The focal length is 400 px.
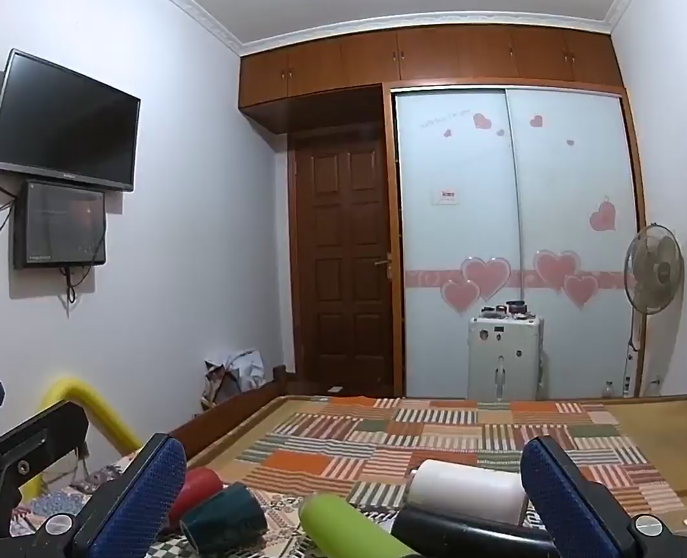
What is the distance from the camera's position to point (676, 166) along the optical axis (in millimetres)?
1458

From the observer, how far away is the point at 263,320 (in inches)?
114.61

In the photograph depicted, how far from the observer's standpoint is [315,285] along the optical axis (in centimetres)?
314.9

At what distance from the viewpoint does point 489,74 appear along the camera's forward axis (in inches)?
84.24

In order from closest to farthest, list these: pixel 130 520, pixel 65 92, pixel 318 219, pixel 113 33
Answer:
1. pixel 130 520
2. pixel 65 92
3. pixel 113 33
4. pixel 318 219

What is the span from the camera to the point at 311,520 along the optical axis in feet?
1.26

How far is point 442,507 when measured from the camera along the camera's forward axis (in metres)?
0.39

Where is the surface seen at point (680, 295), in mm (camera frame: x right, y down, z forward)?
(1703, 19, 1511)

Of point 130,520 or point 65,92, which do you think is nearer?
point 130,520

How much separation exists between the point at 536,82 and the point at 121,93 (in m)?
2.24

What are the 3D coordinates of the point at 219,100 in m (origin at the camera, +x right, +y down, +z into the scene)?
(-0.798, -1.177, 2.351)

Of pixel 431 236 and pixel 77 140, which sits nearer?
pixel 77 140

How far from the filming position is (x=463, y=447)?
3.425 feet

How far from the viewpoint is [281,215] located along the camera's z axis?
10.497 feet

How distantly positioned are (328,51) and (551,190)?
1.67 m

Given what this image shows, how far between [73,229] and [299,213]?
6.846ft

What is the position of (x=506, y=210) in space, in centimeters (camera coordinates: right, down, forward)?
(93.3, -41.4, 217.1)

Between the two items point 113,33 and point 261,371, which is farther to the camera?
point 261,371

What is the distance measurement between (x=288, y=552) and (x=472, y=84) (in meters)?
2.49

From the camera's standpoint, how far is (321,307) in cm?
313.8

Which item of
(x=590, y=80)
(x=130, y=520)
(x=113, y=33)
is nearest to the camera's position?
(x=130, y=520)

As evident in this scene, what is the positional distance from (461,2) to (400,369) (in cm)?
233.8

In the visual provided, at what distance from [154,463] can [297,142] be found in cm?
332.2
